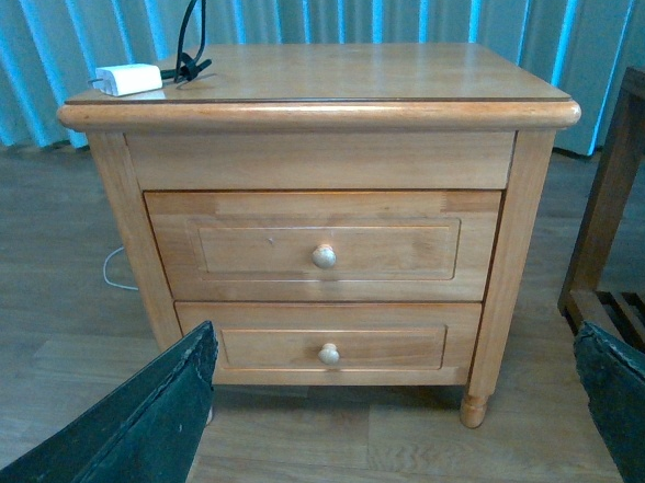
Q1. Would the small white rectangular charger block near [123, 80] have to move rightward in the picture to reach its centre?
A1. Yes

Q2. Sweeping sideways from the photo's centre, which direction gets you to the small white rectangular charger block near [123, 80] before you hit the edge, left or right?
A2. Left

